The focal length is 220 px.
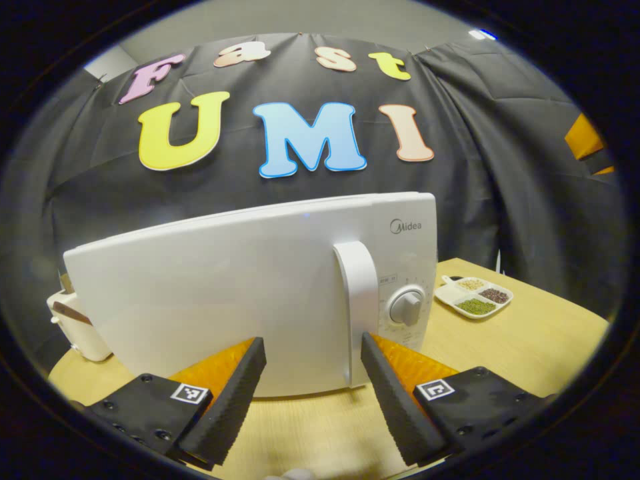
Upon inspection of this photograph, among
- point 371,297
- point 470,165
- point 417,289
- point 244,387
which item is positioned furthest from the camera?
point 470,165

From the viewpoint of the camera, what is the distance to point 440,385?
6.2 cm

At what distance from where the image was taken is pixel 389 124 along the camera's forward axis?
0.697 metres

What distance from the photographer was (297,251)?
159 millimetres

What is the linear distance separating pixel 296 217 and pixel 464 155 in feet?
3.259

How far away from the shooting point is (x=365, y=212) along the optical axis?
167 mm

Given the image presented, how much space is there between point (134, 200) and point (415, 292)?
30.81 inches

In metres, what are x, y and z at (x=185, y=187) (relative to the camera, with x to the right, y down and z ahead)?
(-0.414, -0.189, 0.545)

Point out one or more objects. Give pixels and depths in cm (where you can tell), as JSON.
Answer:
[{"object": "wooden table", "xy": [523, 347]}, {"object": "white microwave", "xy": [203, 293], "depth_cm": 14.9}, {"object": "white appliance", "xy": [77, 327]}, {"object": "white divided plate", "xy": [475, 297], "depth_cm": 38.1}, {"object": "round knob", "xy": [407, 308], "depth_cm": 19.2}]

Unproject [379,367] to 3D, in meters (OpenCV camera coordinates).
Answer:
(0.035, 0.082, 0.098)

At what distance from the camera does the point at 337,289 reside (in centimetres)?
17.0

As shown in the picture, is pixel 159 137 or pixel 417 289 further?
pixel 159 137

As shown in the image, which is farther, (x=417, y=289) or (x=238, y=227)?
(x=417, y=289)

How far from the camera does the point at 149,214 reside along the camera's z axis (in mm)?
511

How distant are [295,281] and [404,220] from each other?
112mm

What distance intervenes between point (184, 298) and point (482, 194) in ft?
3.534

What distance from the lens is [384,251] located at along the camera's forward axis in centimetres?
17.9

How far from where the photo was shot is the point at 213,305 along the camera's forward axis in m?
0.151
